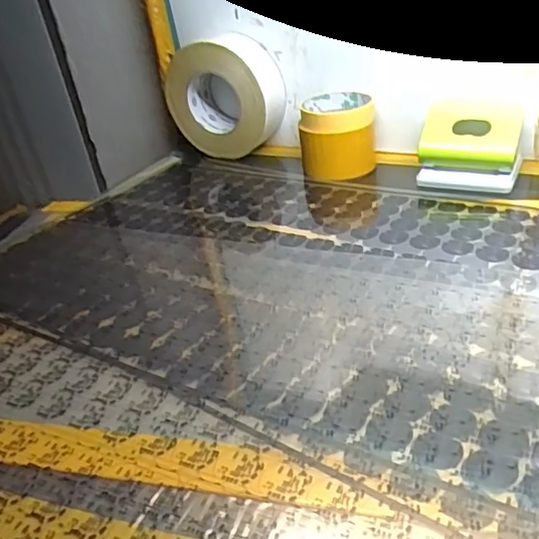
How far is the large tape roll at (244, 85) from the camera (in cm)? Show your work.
Endpoints: (225, 33), (225, 160)
Actual span ≈ 16.0 cm
Span in the image = 160 − 33 = 127 px
Focal length ≈ 580 px
Depth = focal length × actual span ÷ span in the image = 580 × 16.0 ÷ 127 = 73.1 cm
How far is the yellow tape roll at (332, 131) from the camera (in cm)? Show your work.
Endpoints: (337, 92), (337, 181)
Actual span ≈ 10.3 cm
Span in the image = 181 − 92 = 89 px
Depth = focal length × actual span ÷ span in the image = 580 × 10.3 ÷ 89 = 67.1 cm
